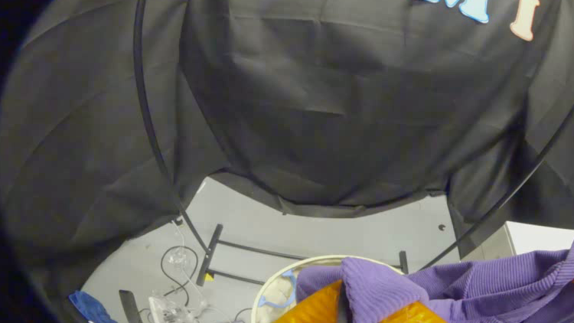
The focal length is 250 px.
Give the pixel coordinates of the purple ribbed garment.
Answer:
[474, 288]

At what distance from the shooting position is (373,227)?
3.511 ft

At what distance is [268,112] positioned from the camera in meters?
0.966

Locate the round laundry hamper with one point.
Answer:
(275,285)

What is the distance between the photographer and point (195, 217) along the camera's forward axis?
1074 millimetres

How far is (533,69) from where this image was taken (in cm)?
60.7

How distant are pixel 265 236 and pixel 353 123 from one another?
25.79 inches

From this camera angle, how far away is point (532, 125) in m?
0.704

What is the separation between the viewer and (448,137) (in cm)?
90.5

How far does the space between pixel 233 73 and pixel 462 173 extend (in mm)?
1312

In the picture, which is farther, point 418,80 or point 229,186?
point 229,186

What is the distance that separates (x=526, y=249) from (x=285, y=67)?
99.9 centimetres

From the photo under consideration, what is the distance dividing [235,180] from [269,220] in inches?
12.78

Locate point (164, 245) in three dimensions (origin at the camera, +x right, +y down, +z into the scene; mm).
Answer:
(-576, 407, 933)

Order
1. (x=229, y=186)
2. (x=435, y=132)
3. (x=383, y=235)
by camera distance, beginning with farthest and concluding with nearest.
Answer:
1. (x=229, y=186)
2. (x=383, y=235)
3. (x=435, y=132)

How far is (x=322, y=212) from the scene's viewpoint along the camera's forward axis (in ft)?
3.740

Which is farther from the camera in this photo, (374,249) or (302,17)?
(374,249)

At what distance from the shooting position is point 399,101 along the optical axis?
82.5 cm

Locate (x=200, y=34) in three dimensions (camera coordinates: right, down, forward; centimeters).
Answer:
(-40.4, -57.6, 84.6)
